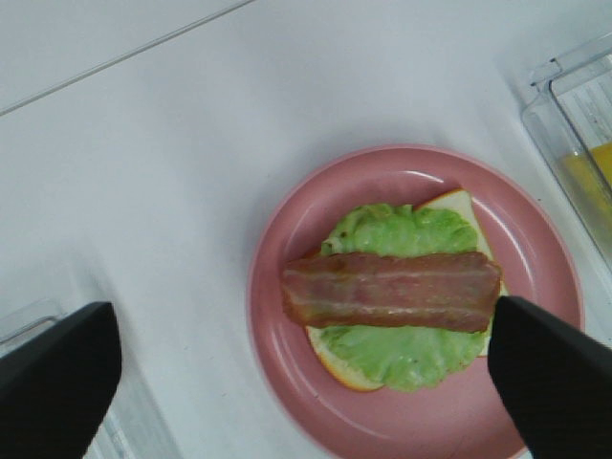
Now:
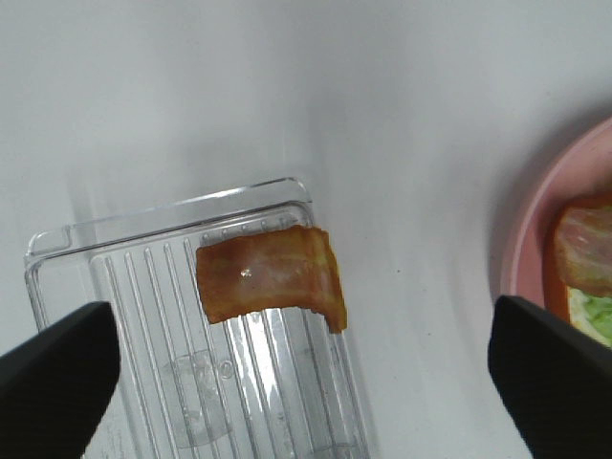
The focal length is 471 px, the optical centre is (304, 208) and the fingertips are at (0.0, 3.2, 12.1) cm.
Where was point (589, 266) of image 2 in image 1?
[311, 304]
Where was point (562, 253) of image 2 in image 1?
[289, 300]
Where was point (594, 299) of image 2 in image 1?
[326, 330]
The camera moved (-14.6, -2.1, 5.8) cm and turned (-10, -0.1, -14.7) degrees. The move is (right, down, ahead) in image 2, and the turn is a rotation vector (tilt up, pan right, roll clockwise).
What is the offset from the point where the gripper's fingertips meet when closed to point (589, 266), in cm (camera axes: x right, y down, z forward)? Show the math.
In image 1: (311, 304)
Lens distortion: small
Without the rotation = (311, 304) rotated by (10, 0.1, 14.7) degrees = (298, 220)
Disparity in x = 298 - 589 = -291 px
Pixels from centre = 298 - 304 = -6 px
Depth = (focal length × move right - pixels from centre × move ahead) / disparity = (471 × (-14.6) - (-6) × 5.8) / (-291) = (-6876.6 - (-34.8)) / (-291) = -6841.8 / (-291) = 23.5 cm
Right of the camera ≈ 14.1 cm
Down from the camera ≈ 2.8 cm
From the fingertips = (right, down, depth) - fingertips = (14.1, 2.8, 23.5) - (0.0, 3.2, 12.1) = (14.1, -0.4, 11.4) cm
Between the fingers? no
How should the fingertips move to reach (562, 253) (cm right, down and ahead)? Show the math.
In image 1: (289, 300)
Lens distortion: small
Without the rotation = (289, 300) rotated by (10, 0.1, 14.7) degrees = (278, 211)
Disparity in x = 278 - 562 = -284 px
Pixels from centre = 278 - 304 = -26 px
Depth = (focal length × move right - pixels from centre × move ahead) / disparity = (471 × (-14.6) - (-26) × 5.8) / (-284) = (-6876.6 - (-150.8)) / (-284) = -6725.8 / (-284) = 23.7 cm
Right of the camera = (x - centre x) × depth / focal length = (562 - 304) × 23.7 / 471 = 13.0 cm
Down from the camera = (y - centre y) × depth / focal length = (253 - 208) × 23.7 / 471 = 2.3 cm
From the fingertips = (right, down, depth) - fingertips = (13.0, 2.3, 23.7) - (0.0, 3.2, 12.1) = (13.0, -0.9, 11.6) cm
Between the fingers? no
